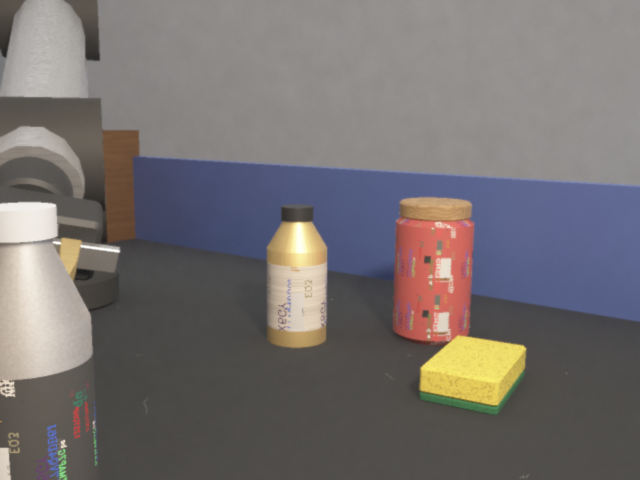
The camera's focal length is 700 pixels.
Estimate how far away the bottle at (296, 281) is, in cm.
64.1
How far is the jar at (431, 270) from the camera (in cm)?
64.5
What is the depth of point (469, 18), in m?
3.261
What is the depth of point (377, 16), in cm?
339.7
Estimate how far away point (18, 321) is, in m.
0.285
